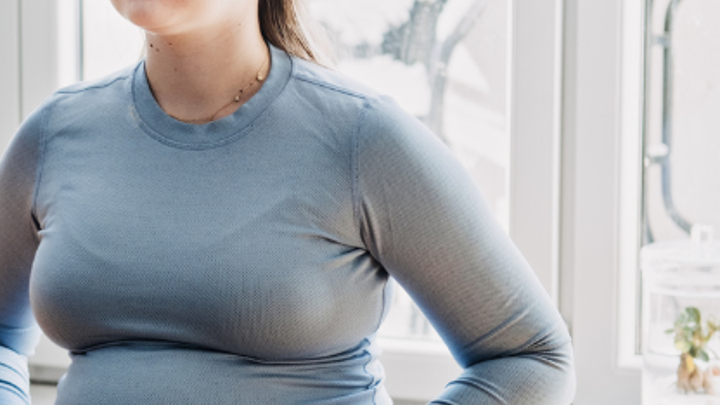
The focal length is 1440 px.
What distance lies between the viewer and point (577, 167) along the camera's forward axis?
2316 mm

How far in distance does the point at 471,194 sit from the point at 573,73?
0.98m

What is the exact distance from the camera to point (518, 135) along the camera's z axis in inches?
92.0

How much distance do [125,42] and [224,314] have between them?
4.62ft

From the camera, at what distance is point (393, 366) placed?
2.45 m

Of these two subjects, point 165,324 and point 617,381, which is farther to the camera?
point 617,381

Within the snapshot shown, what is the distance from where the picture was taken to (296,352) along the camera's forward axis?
52.0 inches

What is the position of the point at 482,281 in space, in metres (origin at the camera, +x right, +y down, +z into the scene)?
(0.11, 0.07, 1.34)

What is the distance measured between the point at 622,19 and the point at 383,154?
1.04m

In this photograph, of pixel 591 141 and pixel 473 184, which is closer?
pixel 473 184

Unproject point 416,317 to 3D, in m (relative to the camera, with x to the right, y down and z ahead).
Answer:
(0.09, 0.20, 2.50)

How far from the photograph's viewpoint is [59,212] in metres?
1.39

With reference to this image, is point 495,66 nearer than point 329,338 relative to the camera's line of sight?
No

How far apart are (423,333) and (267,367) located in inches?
47.5

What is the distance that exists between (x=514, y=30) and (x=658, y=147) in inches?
11.4

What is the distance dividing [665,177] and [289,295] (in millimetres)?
1179

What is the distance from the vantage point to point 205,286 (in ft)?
4.24

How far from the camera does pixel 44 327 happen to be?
4.66ft

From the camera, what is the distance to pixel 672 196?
2334 millimetres

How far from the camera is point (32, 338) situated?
5.28ft

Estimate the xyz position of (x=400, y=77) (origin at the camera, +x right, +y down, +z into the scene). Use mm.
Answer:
(66, -208, 2441)
